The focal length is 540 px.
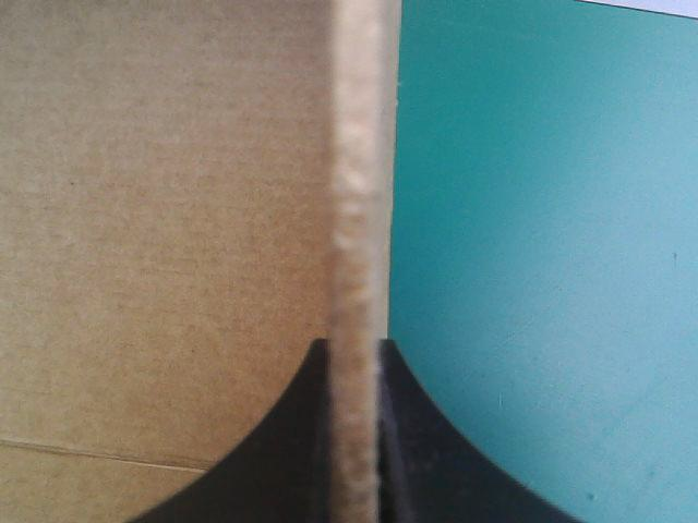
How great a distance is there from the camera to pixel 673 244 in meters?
0.38

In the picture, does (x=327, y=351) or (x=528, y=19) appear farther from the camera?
(x=528, y=19)

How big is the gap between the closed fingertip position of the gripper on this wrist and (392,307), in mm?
307

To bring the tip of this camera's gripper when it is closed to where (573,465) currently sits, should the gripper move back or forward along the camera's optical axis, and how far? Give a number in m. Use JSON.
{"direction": "forward", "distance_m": 0.218}

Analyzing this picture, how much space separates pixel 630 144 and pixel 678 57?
70mm

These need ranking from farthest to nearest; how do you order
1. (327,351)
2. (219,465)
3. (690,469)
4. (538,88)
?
1. (538,88)
2. (690,469)
3. (327,351)
4. (219,465)

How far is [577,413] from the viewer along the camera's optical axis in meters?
0.35

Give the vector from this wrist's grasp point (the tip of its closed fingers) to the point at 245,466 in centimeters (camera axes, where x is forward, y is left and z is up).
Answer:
(-5.1, 1.5, 0.2)

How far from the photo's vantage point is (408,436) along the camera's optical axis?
8.0 centimetres

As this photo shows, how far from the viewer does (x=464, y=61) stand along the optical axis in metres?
0.46

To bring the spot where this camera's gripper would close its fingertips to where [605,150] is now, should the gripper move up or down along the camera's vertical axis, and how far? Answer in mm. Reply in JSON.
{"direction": "up", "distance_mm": 98}

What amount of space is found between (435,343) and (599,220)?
15.2 cm

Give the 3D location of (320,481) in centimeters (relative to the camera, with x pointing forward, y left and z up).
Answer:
(6.8, 0.3, -3.1)

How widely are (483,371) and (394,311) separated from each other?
0.267 feet

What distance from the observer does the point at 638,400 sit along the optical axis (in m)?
0.34

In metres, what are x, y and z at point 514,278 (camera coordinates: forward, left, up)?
(0.404, -0.124, -0.032)

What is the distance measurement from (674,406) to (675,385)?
0.045 feet

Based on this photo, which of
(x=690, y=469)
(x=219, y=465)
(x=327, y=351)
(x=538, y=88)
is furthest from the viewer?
(x=538, y=88)

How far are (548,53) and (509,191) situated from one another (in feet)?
0.37

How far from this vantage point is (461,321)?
40.3 centimetres

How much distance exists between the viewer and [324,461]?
7.4 centimetres

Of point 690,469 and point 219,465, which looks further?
point 690,469

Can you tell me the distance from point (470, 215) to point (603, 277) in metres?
0.11

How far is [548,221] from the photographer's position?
41.4cm

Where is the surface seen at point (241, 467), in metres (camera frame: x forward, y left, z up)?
(0.071, 0.014, -0.030)

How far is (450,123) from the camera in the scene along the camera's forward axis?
0.47m
